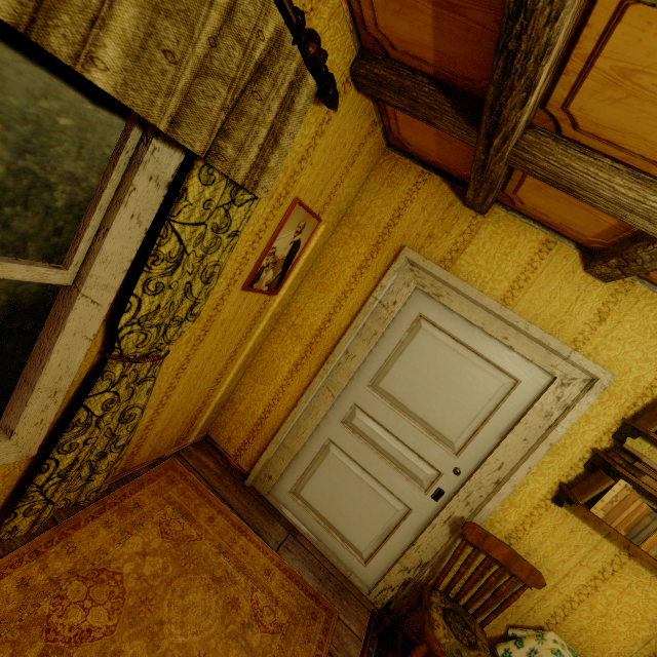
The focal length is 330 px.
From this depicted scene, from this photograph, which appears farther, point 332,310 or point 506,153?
point 332,310

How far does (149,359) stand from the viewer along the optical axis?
154cm

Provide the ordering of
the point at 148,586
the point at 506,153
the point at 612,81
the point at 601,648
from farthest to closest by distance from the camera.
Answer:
the point at 601,648, the point at 148,586, the point at 506,153, the point at 612,81

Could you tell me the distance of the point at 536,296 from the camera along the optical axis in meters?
2.15

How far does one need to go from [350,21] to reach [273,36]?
676 millimetres

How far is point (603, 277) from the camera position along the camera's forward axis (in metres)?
1.98

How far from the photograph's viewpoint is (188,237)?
4.15 ft

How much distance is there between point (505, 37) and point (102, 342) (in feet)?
5.84

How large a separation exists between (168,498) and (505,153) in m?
2.84

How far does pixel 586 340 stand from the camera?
2064 mm

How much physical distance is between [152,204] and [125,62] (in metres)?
0.48

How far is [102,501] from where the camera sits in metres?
2.02

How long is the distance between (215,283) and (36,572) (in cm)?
162

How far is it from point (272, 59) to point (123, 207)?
696mm

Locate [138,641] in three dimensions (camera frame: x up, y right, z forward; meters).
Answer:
(-1.49, -0.91, 1.57)

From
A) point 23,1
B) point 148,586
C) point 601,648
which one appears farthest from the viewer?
point 601,648

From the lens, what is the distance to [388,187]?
245 cm

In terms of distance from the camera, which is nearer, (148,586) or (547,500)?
(148,586)

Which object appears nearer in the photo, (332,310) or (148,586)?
(148,586)

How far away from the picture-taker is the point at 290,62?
111cm

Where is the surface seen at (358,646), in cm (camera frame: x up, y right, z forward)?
(-211, 20, 218)

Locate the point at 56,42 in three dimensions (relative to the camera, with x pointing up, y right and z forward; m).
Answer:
(0.57, -0.54, 0.66)

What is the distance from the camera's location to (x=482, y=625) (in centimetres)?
212
